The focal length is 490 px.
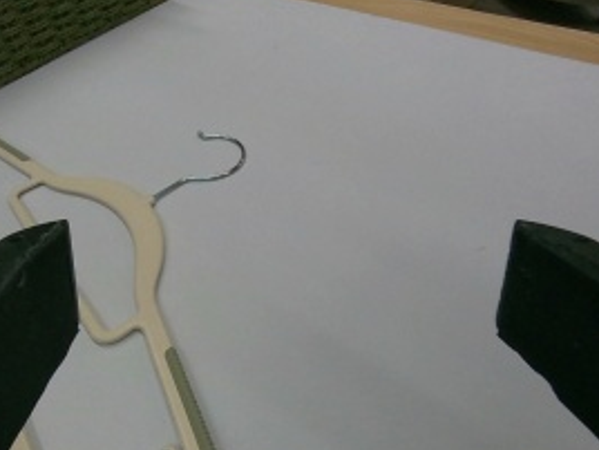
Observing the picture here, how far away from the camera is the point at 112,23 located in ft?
1.556

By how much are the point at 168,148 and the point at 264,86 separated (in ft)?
0.333

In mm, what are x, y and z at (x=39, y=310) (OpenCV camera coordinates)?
(-42, 14, 75)

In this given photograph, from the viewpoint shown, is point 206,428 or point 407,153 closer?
point 206,428

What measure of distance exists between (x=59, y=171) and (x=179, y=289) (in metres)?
0.146

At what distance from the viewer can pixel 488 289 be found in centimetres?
25.5

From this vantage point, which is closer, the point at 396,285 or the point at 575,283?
the point at 575,283

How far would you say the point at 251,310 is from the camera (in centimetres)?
24.9

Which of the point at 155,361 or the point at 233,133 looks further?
the point at 233,133

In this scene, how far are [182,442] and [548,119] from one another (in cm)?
30.7

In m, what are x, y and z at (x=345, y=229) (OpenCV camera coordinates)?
(0.025, 0.002, 0.285)

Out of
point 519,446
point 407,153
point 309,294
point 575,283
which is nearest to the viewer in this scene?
point 575,283

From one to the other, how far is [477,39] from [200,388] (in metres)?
0.366

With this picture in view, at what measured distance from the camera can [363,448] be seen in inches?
8.02

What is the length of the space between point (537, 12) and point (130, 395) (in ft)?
6.270

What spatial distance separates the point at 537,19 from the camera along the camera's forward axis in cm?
168.6

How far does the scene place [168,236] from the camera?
284 mm

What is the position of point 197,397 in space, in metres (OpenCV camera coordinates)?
(-0.046, 0.078, 0.218)

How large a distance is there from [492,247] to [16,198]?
296 millimetres

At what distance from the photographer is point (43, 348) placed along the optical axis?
0.077m

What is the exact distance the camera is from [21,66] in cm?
41.3

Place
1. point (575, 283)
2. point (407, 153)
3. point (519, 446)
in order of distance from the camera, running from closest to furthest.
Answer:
point (575, 283), point (519, 446), point (407, 153)

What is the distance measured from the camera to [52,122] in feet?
1.208
